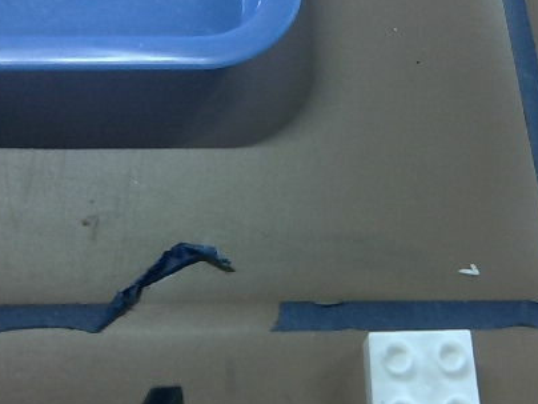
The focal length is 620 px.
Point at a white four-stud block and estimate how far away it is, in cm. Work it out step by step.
Location: (420, 372)
Edge pixels: (366, 389), (475, 385)
Apparent size = sqrt((475 - 366)**2 + (389 - 385)**2) = 109 px
Physical size ~ 3.2 cm
Depth = focal length * physical size / apparent size = 620 * 3.2 / 109 = 18.2 cm
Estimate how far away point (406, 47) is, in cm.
26.1
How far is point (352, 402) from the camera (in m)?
0.196
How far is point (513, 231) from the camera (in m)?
0.225
